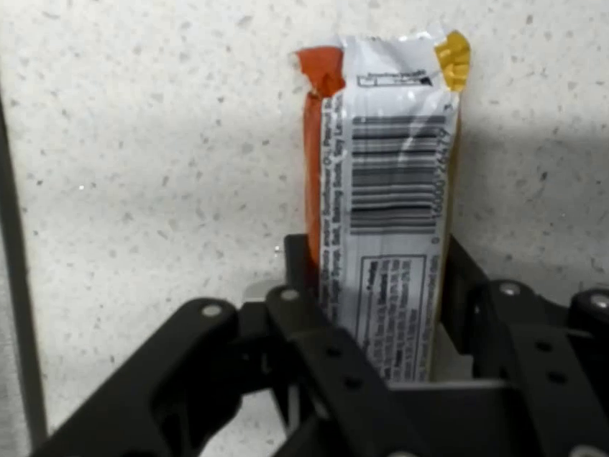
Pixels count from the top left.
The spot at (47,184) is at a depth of 164 mm.
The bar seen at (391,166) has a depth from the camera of 139 mm.
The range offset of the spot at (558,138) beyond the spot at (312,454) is 81 mm.
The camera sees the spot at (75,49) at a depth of 151 mm.
